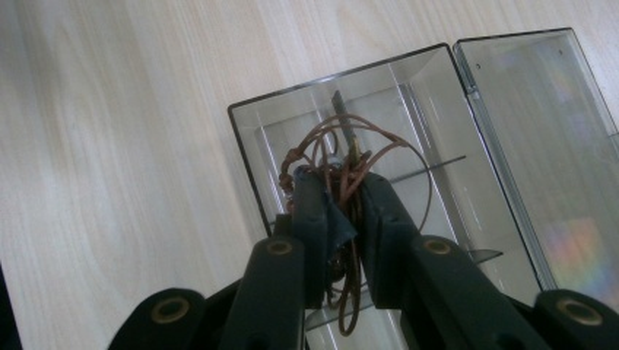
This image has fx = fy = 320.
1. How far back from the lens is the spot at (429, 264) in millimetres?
The depth is 64 mm.
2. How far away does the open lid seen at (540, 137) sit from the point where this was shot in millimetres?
Roughly 216 mm from the viewpoint.
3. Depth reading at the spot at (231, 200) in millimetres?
Its depth is about 196 mm.
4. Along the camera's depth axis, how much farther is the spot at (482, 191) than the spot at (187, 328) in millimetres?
Around 156 mm deeper.
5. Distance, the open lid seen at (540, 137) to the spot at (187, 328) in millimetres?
About 248 mm apart.
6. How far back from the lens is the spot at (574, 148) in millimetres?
The spot at (574, 148) sits about 217 mm away.
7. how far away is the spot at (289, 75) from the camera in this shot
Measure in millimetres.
Its depth is about 208 mm.
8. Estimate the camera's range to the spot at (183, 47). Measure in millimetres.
Somewhere near 205 mm.
